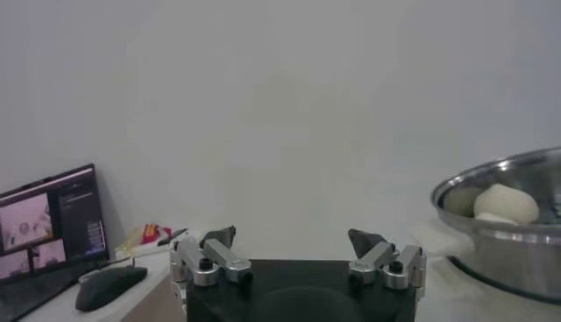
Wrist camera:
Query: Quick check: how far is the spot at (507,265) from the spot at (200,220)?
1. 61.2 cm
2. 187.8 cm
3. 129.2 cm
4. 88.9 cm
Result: 1. 61.2 cm
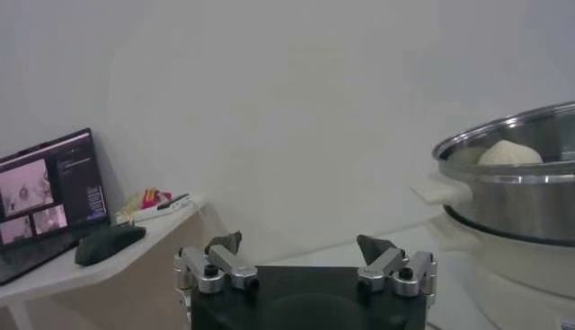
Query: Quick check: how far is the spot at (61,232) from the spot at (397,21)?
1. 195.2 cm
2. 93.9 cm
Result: 2. 93.9 cm
